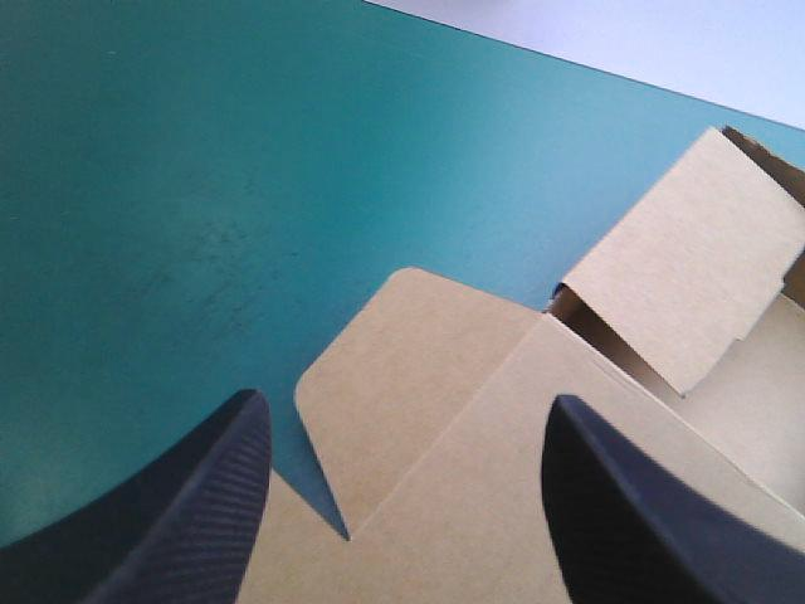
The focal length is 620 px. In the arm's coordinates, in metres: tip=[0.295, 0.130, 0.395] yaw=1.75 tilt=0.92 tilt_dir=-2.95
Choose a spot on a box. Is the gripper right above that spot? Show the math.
Box: pixel (503, 478)
Where the gripper would land: (402, 585)
Gap right in the image ~ 0.057 m
Gap up in the image ~ 0.052 m
Image right, in the arm's axes = (cos(yaw), sin(yaw)) = (cos(1.75), sin(1.75)) = (-0.178, 0.984)
Image up, in the arm's axes = (-sin(yaw), cos(yaw)) = (-0.984, -0.178)
Move = gap right * image right + gap up * image up = 0.057 * (-0.178, 0.984) + 0.052 * (-0.984, -0.178) = (-0.061, 0.047) m
Target = tip + move = (0.295, 0.130) + (-0.061, 0.047) = (0.234, 0.177) m
Distance to move = sqrt((-0.061)**2 + 0.047**2) = 0.077 m
Lined up (within 0.02 m)? 0.077 >= 0.02, so no
